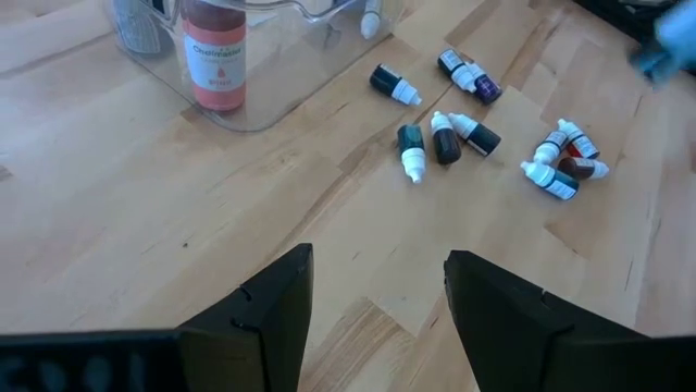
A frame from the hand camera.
Suppose a coordinate system puts the dark bottle at (448,151) at a higher x than the larger red-capped bottle at (213,23). Toward which image side, right or left, does x increase?
Answer: right
Which side of the larger red-capped bottle at (213,23) is the inner side, facing the dark bottle at (448,151), in the image, left or right?
Answer: right
